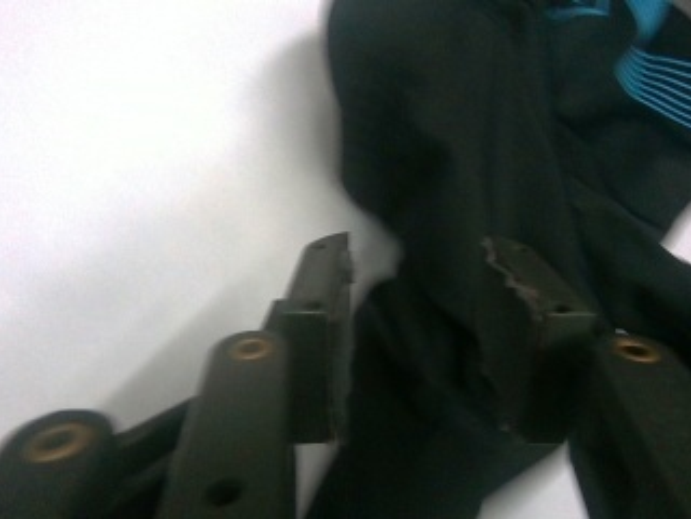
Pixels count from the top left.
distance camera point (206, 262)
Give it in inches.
6.5
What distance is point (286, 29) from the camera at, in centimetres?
21.9
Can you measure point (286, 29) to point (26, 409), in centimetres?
18.2
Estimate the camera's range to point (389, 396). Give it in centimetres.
15.8
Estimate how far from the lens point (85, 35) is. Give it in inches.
7.4
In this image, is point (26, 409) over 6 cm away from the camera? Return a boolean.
true
